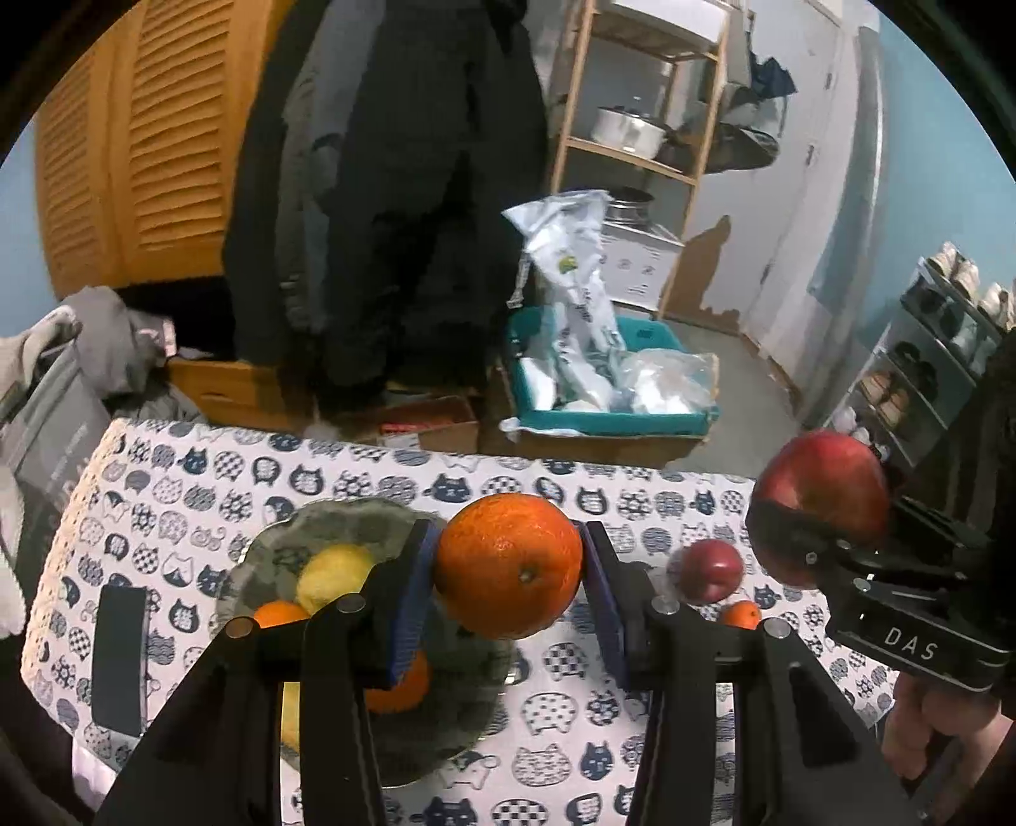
Side to side, the width of the orange at (508,565) is about 4.0 centimetres.
Between the lemon at (333,575) and the plate at (355,518), the one that lies farther from the camera is the plate.
Measured in 3D, the distance from the cloth at (572,705) to the plate at (355,518) is 25.8 centimetres.
